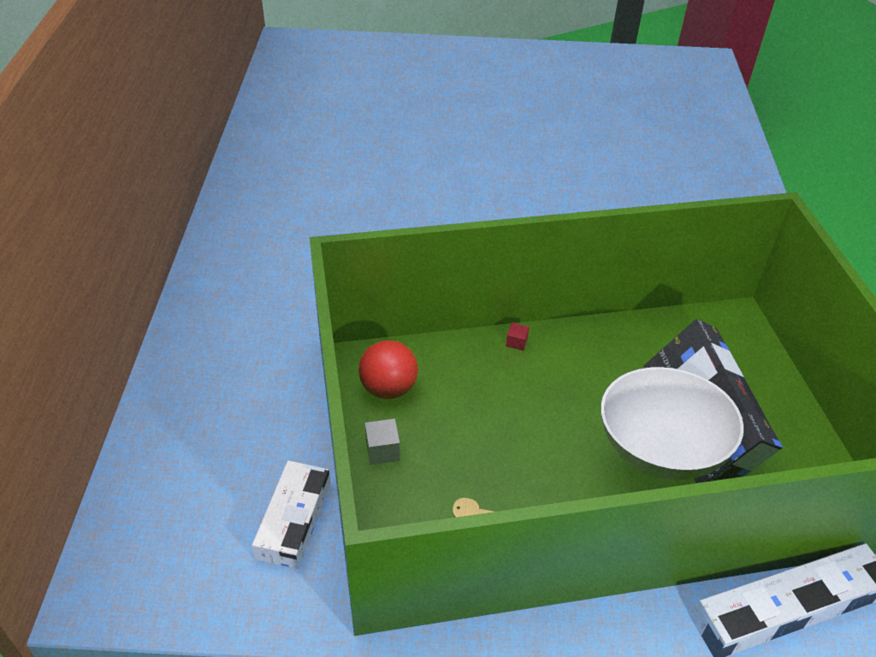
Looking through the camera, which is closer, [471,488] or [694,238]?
[471,488]

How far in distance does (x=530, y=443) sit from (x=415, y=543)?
300mm

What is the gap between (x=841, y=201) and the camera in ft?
9.352

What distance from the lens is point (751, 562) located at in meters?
0.888

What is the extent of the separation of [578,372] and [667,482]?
0.591 feet

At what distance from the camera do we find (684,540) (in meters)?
0.827

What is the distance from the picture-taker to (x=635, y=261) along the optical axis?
1.104 m

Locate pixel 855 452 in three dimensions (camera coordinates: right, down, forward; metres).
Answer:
(0.477, 0.141, 1.002)

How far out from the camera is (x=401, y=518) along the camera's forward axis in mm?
937

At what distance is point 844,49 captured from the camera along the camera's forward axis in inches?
140.28

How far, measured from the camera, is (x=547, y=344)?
112.2 cm

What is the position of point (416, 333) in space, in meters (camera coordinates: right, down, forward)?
(-0.028, 0.006, 1.127)

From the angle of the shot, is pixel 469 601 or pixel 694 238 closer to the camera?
pixel 469 601

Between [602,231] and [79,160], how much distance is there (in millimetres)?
591

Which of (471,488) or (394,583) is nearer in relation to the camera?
(394,583)

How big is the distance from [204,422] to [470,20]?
2675 millimetres

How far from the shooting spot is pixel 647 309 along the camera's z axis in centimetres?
117.1
